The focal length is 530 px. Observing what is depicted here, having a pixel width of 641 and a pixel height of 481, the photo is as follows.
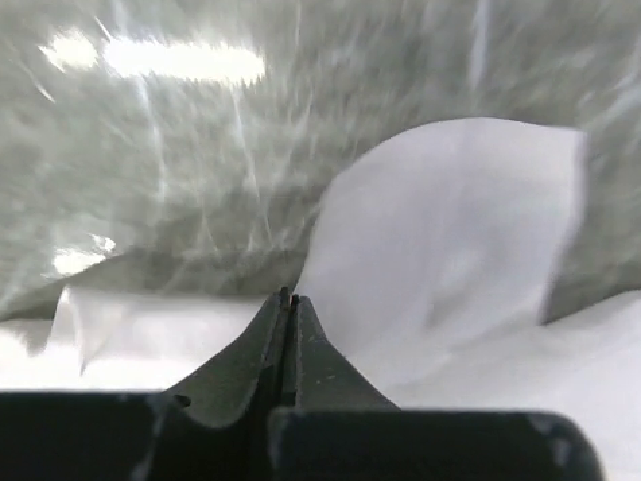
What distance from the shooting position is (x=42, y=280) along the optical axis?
21.5 centimetres

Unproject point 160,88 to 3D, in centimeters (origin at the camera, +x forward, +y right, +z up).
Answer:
(19.5, -5.9, 5.7)

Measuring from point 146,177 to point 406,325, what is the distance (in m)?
0.116

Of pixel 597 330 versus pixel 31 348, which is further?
pixel 597 330

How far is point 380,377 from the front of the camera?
0.695 feet

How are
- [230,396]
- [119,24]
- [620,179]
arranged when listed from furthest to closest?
[620,179] > [119,24] > [230,396]

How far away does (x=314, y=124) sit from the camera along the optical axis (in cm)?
20.1

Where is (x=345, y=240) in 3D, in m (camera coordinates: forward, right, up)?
(0.194, 0.009, 0.000)

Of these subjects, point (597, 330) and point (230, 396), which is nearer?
point (230, 396)

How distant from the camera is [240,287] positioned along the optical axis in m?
0.220

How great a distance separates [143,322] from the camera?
0.198 meters

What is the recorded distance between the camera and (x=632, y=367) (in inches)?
9.32

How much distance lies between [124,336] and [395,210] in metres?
0.111

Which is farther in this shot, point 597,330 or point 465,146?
point 597,330

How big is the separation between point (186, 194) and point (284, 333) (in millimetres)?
110

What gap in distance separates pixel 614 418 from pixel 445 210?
0.466 ft

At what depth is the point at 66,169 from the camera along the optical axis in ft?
0.664

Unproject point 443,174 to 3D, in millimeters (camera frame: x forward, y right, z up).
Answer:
(187, 44, 23)

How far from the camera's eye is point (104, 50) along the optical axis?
0.190 meters

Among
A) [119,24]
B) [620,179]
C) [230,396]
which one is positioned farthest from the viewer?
[620,179]

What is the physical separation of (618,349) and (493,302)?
0.255 ft

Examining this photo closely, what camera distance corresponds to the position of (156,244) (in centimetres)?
21.3

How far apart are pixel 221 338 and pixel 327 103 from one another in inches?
3.84
